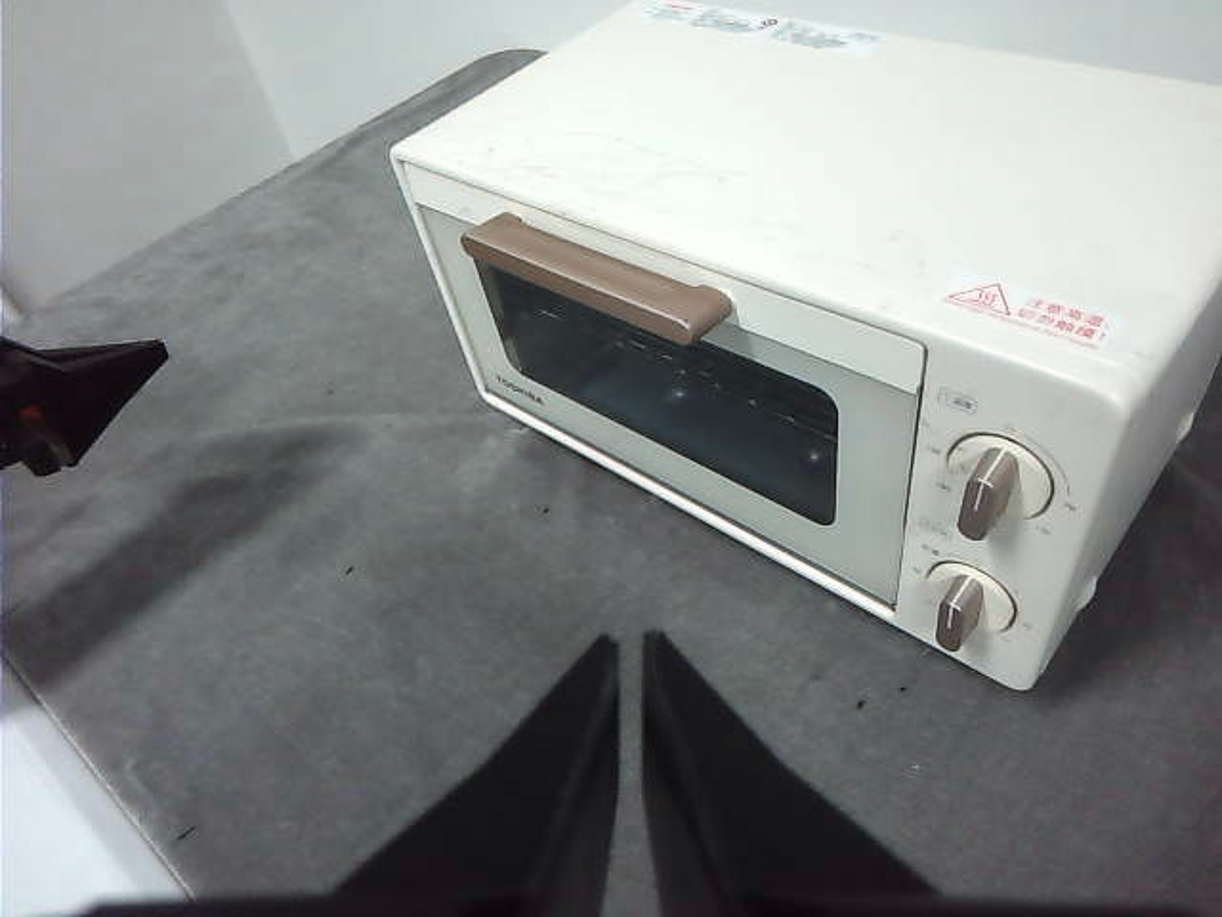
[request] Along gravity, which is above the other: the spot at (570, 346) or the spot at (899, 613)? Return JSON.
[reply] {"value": "spot at (570, 346)"}
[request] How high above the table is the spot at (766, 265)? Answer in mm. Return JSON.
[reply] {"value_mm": 201}
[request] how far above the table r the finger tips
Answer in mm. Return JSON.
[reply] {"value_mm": 286}
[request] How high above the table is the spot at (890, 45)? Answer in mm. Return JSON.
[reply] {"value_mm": 204}
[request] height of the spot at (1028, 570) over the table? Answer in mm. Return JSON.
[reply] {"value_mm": 108}
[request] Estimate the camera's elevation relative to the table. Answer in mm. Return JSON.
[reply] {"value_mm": 394}
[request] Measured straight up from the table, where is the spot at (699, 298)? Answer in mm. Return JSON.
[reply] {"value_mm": 187}
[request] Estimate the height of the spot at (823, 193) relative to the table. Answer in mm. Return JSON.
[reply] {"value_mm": 202}
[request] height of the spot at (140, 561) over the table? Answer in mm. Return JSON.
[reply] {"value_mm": 0}
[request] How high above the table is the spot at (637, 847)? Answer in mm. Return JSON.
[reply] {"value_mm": 0}
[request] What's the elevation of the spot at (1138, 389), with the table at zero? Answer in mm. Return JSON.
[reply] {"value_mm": 198}
